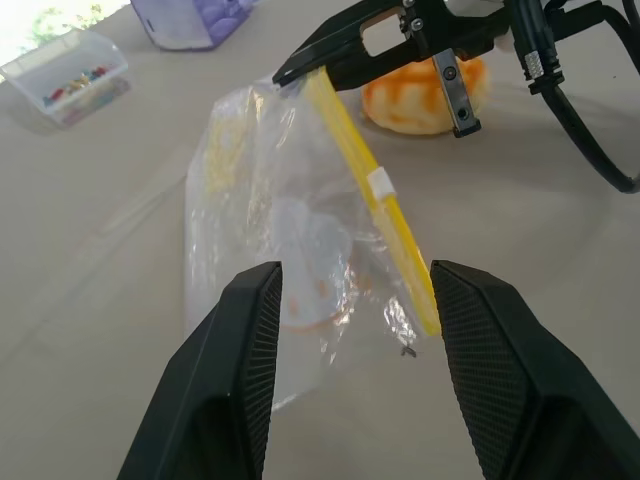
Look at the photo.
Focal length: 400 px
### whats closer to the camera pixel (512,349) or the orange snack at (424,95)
pixel (512,349)

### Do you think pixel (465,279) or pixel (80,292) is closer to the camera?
pixel (465,279)

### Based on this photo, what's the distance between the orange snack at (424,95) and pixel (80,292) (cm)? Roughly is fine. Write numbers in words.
twenty-six centimetres

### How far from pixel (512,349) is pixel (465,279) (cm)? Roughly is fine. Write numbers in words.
two centimetres

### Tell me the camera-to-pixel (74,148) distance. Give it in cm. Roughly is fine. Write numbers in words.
thirty-six centimetres

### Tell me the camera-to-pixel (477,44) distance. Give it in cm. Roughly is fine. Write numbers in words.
twenty centimetres

